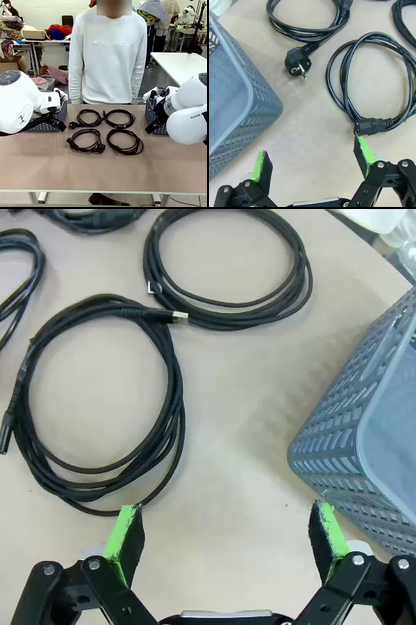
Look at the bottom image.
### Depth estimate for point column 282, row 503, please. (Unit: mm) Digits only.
255

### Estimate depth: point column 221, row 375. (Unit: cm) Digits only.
26.6

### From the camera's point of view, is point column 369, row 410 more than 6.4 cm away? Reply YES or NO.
YES

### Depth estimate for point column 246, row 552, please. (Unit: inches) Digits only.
9.7

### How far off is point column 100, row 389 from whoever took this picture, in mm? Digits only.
251

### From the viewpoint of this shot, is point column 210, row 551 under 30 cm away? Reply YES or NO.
YES

